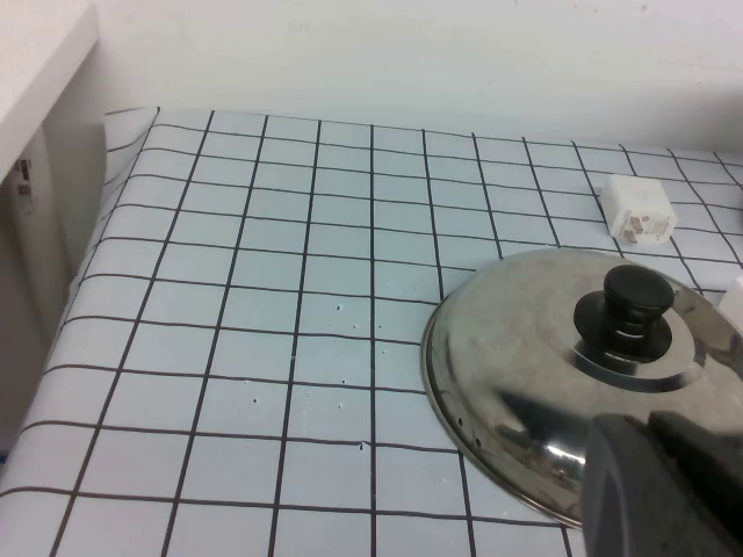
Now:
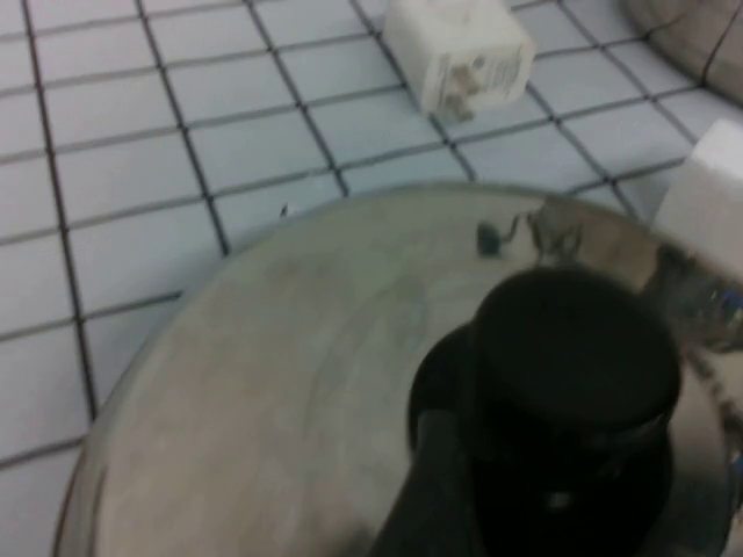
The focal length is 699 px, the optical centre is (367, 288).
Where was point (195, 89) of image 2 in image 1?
[499, 197]
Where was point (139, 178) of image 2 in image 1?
[469, 225]
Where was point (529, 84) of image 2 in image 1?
[671, 237]
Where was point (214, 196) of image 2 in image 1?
[499, 240]
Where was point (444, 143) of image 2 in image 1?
[618, 251]
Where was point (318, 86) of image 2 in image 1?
[559, 211]
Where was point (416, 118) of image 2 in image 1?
[607, 237]
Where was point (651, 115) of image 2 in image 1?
[737, 270]
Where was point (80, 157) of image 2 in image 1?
[443, 210]
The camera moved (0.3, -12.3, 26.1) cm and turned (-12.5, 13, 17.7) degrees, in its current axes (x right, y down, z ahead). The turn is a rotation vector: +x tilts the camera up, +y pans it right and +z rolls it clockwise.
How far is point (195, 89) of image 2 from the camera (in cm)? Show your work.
In image 1: (499, 197)
Lens distortion: small
Corrected for the turn = (499, 197) rotated by (12.5, -13, -17.7) degrees = (284, 25)
Parallax in x = 284 - 195 = 89 px
Pixels from centre = 284 - 367 = -83 px
Depth = (focal length * move right - pixels from centre * move ahead) / parallax = (699 * 0.3 - (-83) * 26.1) / 89 = (209.7 - (-2166.3)) / 89 = 2376 / 89 = 26.7 cm
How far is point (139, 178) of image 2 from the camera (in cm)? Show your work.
In image 1: (469, 225)
Lens distortion: small
Corrected for the turn = (469, 225) rotated by (12.5, -13, -17.7) degrees = (263, 63)
Parallax in x = 263 - 139 = 124 px
Pixels from centre = 263 - 367 = -104 px
Depth = (focal length * move right - pixels from centre * move ahead) / parallax = (699 * 0.3 - (-104) * 26.1) / 124 = (209.7 - (-2714.4)) / 124 = 2924.1 / 124 = 23.6 cm
